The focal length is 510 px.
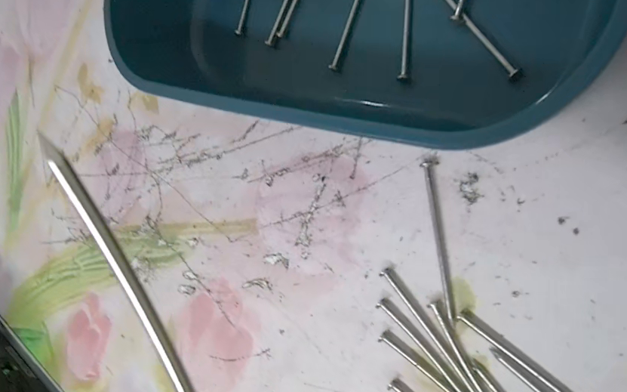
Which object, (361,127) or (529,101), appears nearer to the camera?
(361,127)

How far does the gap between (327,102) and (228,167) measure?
2.98 inches

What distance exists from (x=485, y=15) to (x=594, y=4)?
0.134 feet

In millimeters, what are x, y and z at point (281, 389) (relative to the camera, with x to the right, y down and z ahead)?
(-20, 106, 289)

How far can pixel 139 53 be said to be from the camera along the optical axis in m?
0.286

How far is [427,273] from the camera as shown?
0.255 meters

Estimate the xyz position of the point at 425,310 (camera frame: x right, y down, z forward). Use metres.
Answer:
(0.053, 0.053, 0.255)

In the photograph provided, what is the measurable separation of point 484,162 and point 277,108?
99 millimetres

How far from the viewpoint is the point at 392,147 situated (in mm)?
268

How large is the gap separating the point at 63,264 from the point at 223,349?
0.174 m

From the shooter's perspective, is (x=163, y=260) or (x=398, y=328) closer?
(x=398, y=328)

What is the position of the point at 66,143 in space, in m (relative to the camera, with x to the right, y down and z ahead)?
(-0.203, -0.040, 0.393)

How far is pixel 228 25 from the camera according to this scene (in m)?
0.315

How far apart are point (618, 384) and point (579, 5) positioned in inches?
5.64

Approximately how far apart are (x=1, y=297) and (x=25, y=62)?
20.2 centimetres

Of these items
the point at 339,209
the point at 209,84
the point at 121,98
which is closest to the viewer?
the point at 339,209

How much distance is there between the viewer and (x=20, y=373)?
0.396 metres

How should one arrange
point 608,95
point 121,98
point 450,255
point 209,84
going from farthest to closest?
point 121,98 > point 209,84 > point 450,255 > point 608,95

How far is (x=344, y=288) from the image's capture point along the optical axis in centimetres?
27.5

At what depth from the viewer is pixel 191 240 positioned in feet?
1.073

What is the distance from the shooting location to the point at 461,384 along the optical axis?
0.245 metres

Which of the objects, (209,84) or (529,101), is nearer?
(529,101)

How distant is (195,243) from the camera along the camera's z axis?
0.325 meters
